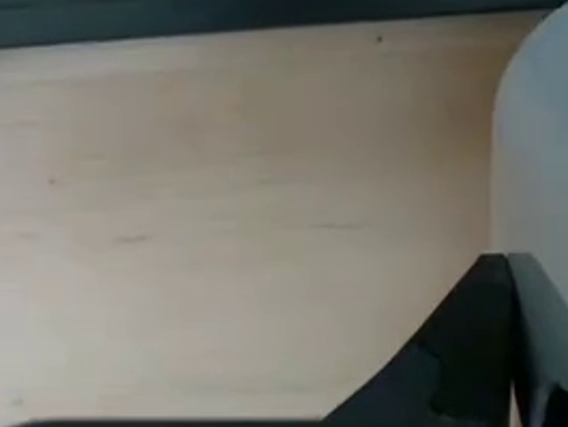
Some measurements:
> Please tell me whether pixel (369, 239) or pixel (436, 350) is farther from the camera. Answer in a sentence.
Pixel (369, 239), it's more distant.
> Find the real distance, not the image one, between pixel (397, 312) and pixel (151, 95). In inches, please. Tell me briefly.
roughly 2.7in
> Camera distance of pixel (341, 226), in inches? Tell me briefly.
About 5.9in from the camera.
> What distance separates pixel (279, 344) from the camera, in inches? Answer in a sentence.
The camera is 6.2in from pixel (279, 344).
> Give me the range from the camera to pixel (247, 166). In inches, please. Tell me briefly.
Roughly 5.8in from the viewpoint.
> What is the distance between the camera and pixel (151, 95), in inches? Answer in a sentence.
It's about 5.6in away.
